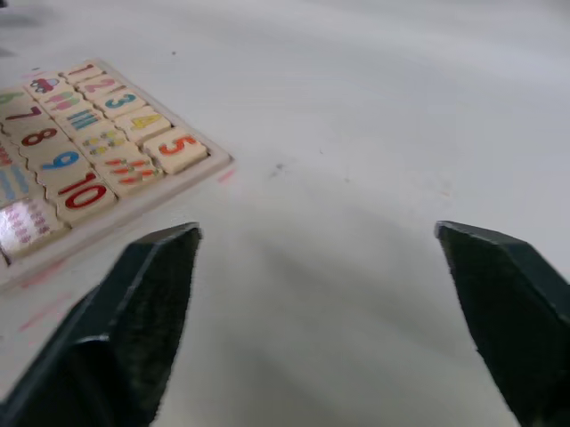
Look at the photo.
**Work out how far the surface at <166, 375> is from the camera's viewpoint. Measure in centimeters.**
Roughly 7.4 centimeters.

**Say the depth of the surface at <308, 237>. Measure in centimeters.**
Roughly 16.6 centimeters.

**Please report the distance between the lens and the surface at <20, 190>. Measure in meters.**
Roughly 0.189 meters.

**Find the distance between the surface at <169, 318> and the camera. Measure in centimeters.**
Roughly 7.6 centimeters.

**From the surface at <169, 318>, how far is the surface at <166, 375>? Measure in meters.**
Roughly 0.012 meters.

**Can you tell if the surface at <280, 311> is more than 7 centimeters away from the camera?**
Yes.

